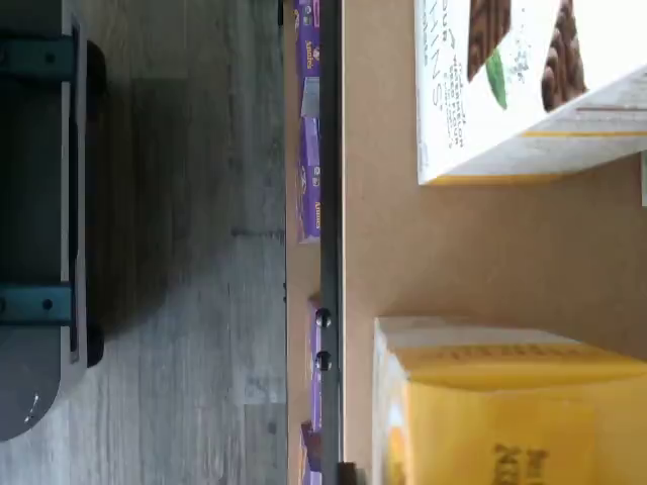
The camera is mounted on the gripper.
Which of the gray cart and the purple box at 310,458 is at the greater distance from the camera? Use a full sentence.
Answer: In terms of distance to the camera, between the gray cart and the purple box at 310,458 the larger belongs to the purple box.
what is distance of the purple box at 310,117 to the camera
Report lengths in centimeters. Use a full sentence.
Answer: In this image, the depth of the purple box at 310,117 is roughly 70.3 centimeters.
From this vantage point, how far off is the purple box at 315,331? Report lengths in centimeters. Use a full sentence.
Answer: Looking through the camera, the purple box at 315,331 is about 69.5 centimeters away.
